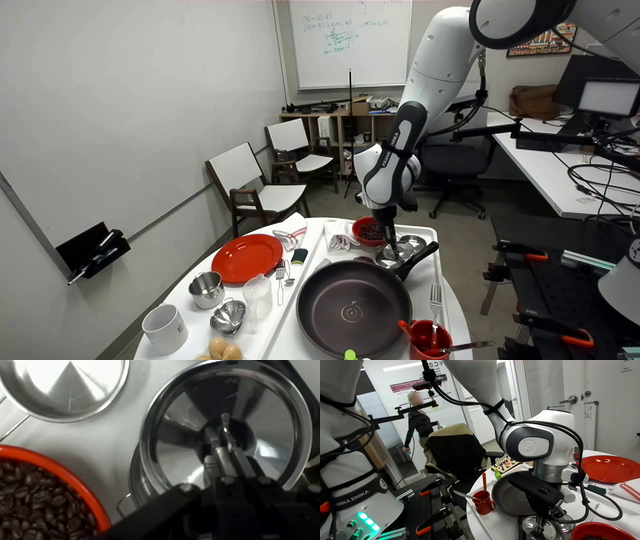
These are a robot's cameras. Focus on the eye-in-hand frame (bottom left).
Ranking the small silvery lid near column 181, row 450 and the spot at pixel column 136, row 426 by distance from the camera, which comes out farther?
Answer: The spot at pixel column 136, row 426.
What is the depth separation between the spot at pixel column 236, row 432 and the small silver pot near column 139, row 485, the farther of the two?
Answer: 3.7 centimetres.
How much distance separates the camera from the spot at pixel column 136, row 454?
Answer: 21.5 centimetres.
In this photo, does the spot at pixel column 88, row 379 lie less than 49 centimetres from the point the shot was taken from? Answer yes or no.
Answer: Yes.
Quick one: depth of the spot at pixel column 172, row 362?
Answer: 24.0 centimetres.
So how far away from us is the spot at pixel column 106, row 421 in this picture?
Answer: 24.5 centimetres.
